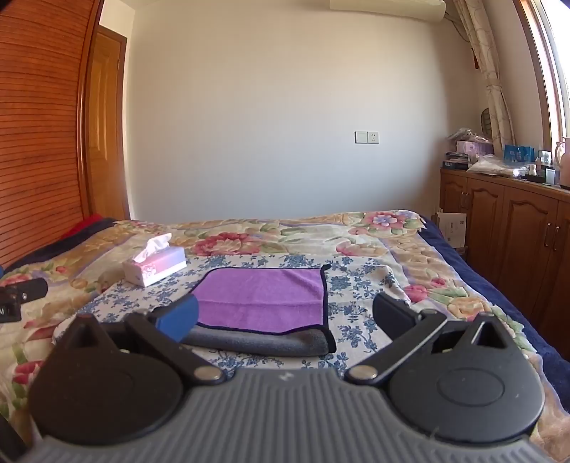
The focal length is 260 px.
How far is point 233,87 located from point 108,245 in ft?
4.634

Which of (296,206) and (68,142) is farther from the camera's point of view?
(296,206)

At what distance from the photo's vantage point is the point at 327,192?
1829 mm

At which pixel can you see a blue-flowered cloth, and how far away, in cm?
[356, 285], 54.0 cm

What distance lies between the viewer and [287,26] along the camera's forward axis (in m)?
1.499

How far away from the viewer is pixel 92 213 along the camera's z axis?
39.01 inches

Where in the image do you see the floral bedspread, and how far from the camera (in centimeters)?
(392, 242), 85.2 centimeters

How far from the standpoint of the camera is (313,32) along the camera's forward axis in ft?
4.921

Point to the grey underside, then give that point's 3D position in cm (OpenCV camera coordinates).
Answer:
[257,342], at (-4.2, 15.2, 34.5)

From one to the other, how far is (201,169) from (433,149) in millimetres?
1728

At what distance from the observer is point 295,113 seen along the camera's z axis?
5.564 feet

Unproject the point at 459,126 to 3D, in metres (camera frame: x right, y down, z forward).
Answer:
(1.311, -0.807, 1.568)

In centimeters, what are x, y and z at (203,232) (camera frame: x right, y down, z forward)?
(-34.3, -0.4, 105.8)

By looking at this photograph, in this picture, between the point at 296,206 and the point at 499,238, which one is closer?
the point at 499,238

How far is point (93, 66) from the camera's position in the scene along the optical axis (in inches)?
50.21

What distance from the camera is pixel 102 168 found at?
1592 millimetres

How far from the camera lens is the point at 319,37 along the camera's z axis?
1511 mm

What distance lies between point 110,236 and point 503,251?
1799mm

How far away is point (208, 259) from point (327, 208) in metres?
1.261

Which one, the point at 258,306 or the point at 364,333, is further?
the point at 258,306
